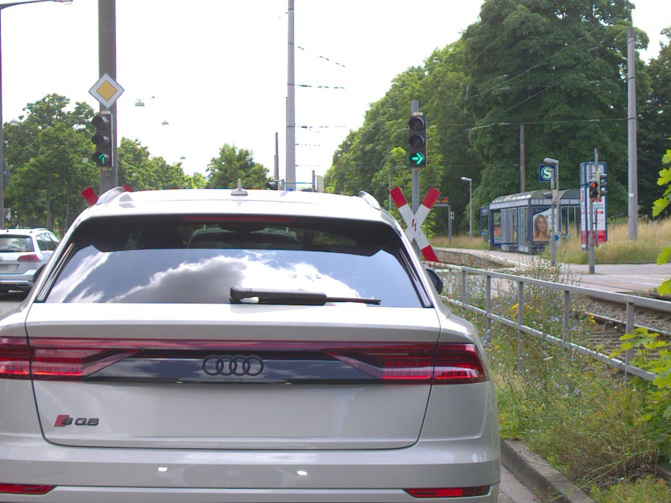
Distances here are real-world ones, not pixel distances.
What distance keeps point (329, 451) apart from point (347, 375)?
0.84 feet

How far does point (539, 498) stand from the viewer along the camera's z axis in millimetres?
8206

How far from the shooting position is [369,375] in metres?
4.74

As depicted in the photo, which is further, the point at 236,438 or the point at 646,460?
the point at 646,460

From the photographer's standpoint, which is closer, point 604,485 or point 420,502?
point 420,502

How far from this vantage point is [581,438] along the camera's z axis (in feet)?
25.5

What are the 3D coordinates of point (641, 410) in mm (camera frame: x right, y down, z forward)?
(1830, 942, 8622)

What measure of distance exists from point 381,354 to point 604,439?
3568mm

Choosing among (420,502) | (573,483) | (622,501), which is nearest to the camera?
(420,502)

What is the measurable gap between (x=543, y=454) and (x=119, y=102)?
15.3 meters

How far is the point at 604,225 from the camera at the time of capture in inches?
2148

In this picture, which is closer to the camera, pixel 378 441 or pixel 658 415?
pixel 378 441

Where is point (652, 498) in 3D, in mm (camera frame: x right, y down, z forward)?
(1613, 1247, 7344)

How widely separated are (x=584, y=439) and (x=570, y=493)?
31cm

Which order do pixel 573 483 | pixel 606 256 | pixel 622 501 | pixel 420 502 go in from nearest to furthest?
1. pixel 420 502
2. pixel 622 501
3. pixel 573 483
4. pixel 606 256

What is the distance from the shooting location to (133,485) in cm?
459

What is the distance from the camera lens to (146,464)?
4672mm

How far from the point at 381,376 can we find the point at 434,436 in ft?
0.87

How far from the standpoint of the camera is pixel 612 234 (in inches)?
2145

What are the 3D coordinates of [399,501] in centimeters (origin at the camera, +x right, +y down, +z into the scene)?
(21, 81, 468)

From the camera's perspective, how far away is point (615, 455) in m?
7.88

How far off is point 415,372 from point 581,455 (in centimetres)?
356

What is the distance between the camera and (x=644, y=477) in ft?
25.4
